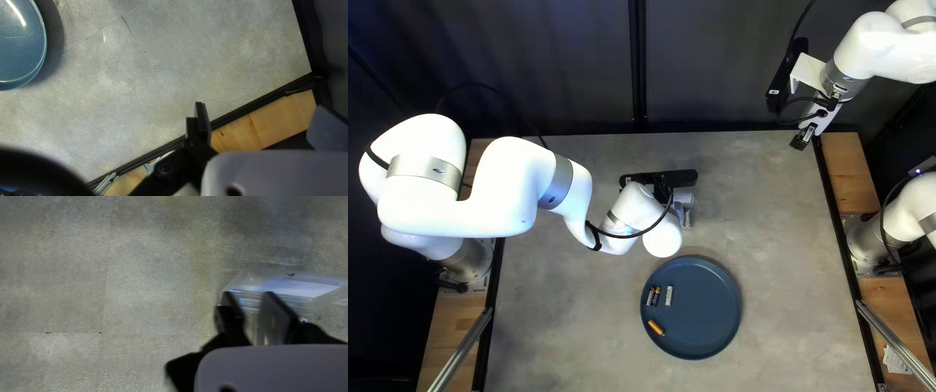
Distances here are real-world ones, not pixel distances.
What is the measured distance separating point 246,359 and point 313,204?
272 mm

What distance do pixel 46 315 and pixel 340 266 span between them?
0.347m

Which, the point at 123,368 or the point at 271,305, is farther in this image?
the point at 123,368

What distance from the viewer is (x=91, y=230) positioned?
0.219 m

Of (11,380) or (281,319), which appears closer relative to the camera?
(281,319)

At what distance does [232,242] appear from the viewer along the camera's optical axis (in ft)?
0.755

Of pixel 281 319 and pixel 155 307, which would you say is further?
pixel 155 307

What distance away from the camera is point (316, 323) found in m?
0.220

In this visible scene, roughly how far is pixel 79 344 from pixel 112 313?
45 millimetres

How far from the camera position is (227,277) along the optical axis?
0.729ft

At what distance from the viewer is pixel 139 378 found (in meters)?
0.197

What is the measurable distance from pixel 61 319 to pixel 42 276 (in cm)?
5.2

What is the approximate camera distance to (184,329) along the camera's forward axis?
0.684 ft

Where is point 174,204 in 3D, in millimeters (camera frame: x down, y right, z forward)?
(-115, 1, 233)

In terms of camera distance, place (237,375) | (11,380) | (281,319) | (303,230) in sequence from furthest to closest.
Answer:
(303,230), (11,380), (281,319), (237,375)

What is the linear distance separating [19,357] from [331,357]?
9.84 inches

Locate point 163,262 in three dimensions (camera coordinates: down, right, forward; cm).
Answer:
(-4.1, -1.1, 22.0)

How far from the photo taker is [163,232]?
22.6cm

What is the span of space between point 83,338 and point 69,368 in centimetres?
3.2

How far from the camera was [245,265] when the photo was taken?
0.226 m

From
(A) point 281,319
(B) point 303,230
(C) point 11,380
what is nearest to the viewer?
(A) point 281,319

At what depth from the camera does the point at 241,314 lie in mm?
121

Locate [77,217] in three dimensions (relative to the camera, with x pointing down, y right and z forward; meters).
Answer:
(-0.093, -0.111, 0.221)
